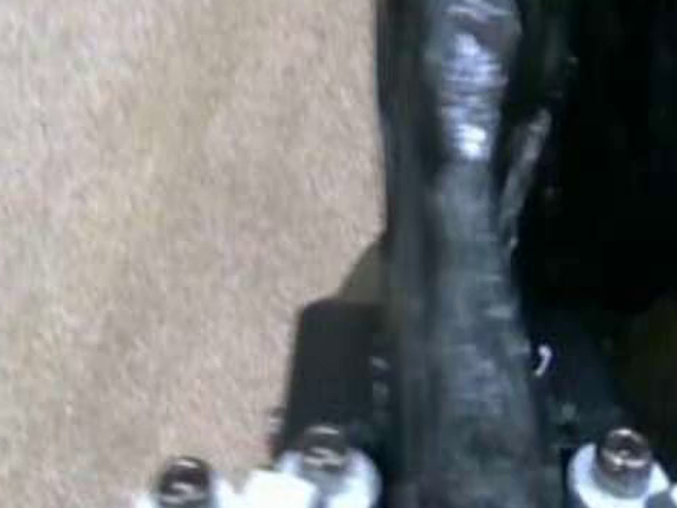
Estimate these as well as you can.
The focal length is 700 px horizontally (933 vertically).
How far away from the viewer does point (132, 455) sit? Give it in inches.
13.6 inches.
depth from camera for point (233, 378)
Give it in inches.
14.1 inches.
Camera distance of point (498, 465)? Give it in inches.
3.5 inches.
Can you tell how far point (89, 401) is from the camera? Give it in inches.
13.9 inches.
